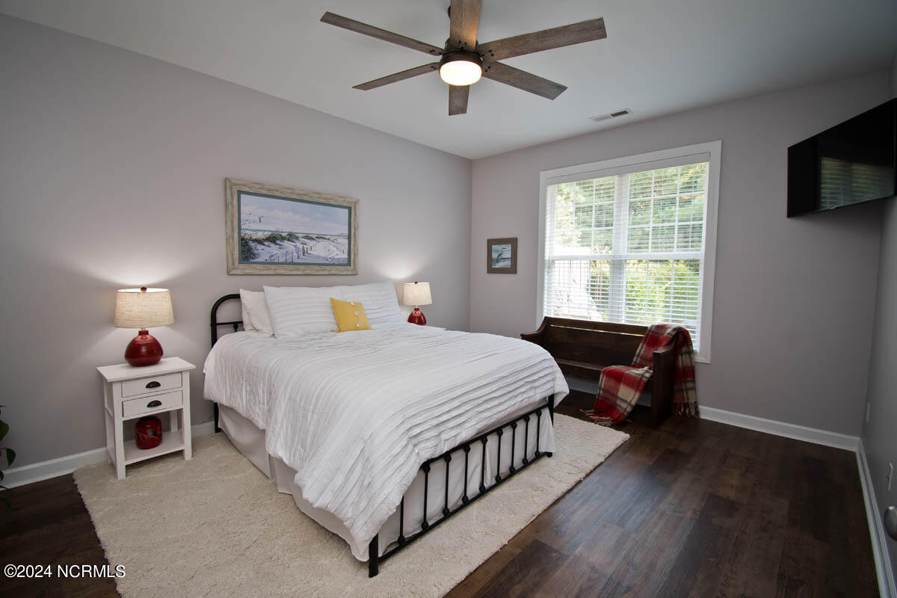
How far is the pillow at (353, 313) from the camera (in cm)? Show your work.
Endpoints: (330, 298), (370, 328)
True span ≈ 42.8 cm
Span in pixels = √((370 − 330)² + (328 − 298)²) = 50 px
Focal length ≈ 370 px
Depth = focal length × true span / span in pixels = 370 × 42.8 / 50 = 316.7 cm
